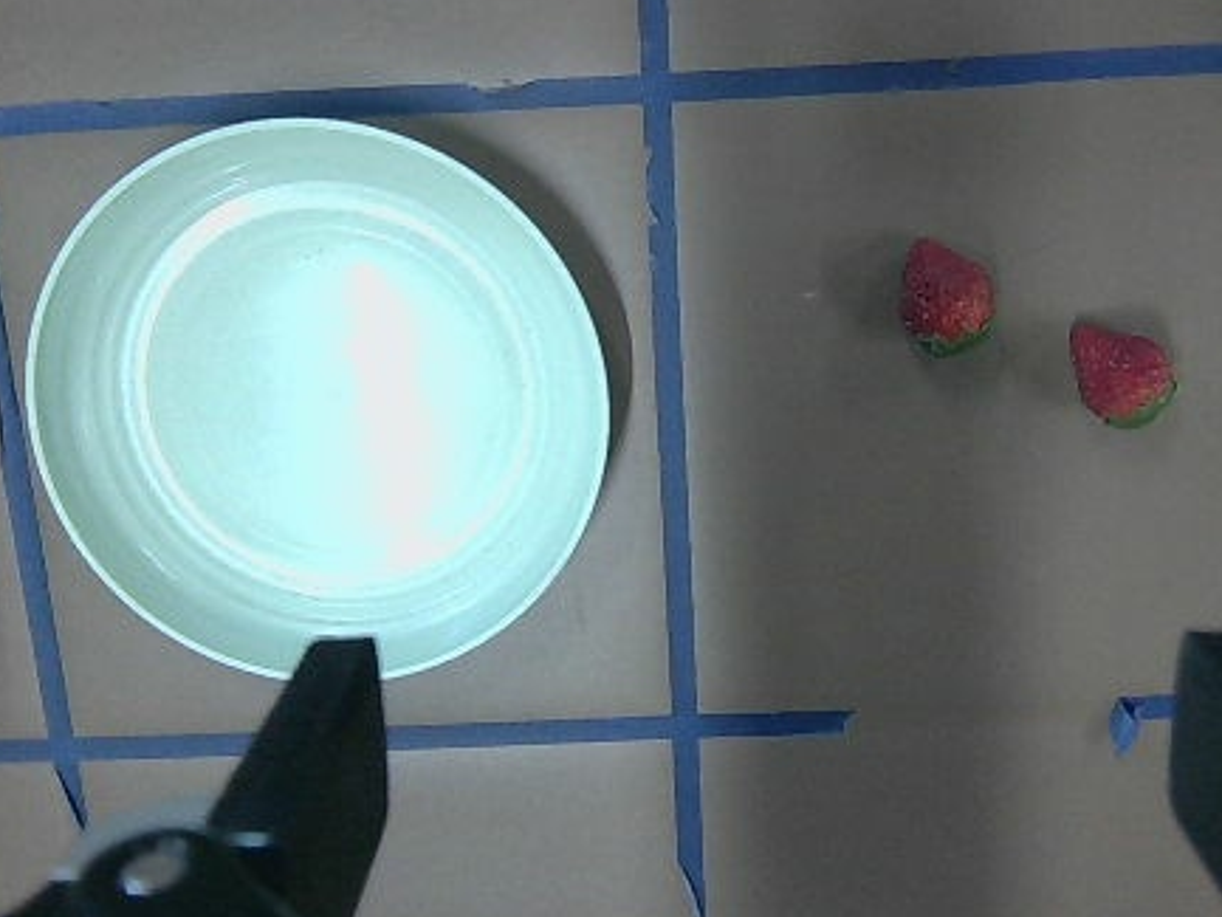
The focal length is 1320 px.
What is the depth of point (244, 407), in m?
0.463
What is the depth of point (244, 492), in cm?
47.0
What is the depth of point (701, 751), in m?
0.499
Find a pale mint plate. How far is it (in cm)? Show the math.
Pixel: (314, 396)
Opposite edges: (28, 390), (607, 403)
Size in pixels = √((607 − 28)² + (403 − 390)²) = 579 px
Real size ≈ 19.7 cm
Distance = focal length × real size / size in pixels = 1320 × 19.7 / 579 = 44.9 cm
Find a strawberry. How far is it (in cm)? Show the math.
Pixel: (949, 297)
Opposite edges: (940, 354), (954, 253)
Size in pixels = √((954 − 940)² + (354 − 253)²) = 102 px
Real size ≈ 3.4 cm
Distance = focal length × real size / size in pixels = 1320 × 3.4 / 102 = 44.0 cm
